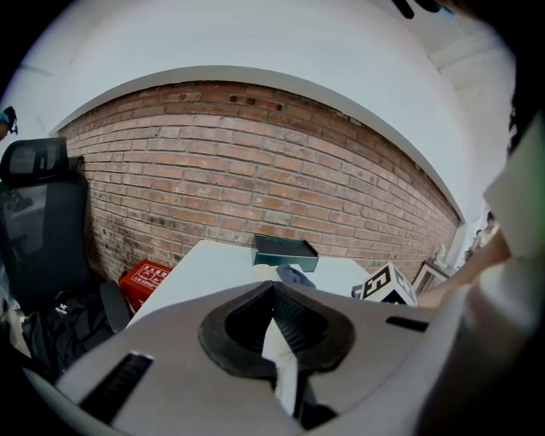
(1) Say the depth of the surface at (211, 144). Reply in plain English.
Solution: Looking through the camera, the surface at (211, 144) is about 45.5 cm away.
(2) What distance is the surface at (385, 232) from the camera at? Reply in plain English.
Solution: The surface at (385, 232) has a depth from the camera of 64.8 cm.
(3) What distance is the surface at (318, 215) from the camera at? Reply in plain English.
Solution: The surface at (318, 215) appears at a camera distance of 57.4 cm.
